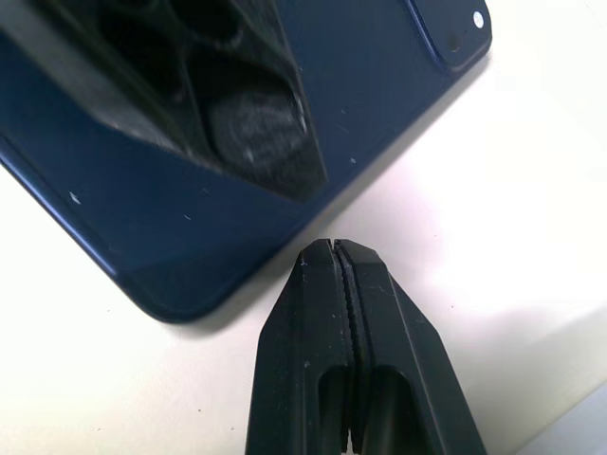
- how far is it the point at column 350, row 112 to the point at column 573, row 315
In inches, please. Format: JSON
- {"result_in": 3.9}
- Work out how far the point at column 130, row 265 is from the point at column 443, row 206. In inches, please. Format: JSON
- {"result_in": 3.7}
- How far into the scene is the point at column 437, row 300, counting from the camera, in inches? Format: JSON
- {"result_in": 4.5}
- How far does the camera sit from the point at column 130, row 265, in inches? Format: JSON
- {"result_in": 3.0}
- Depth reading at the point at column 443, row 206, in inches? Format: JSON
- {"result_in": 4.7}
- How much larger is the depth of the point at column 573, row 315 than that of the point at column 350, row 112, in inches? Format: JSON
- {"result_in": 0.9}
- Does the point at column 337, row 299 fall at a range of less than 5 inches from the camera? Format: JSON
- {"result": true}
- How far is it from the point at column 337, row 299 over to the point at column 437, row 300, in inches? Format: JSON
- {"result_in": 2.3}
